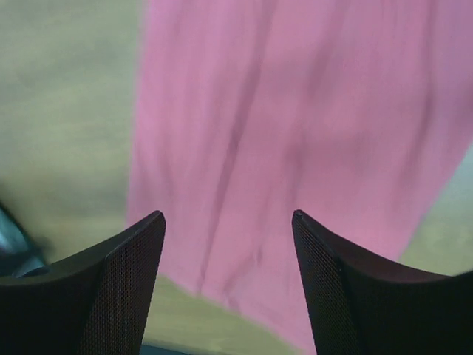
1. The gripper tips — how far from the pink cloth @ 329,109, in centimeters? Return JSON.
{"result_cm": 12.8}
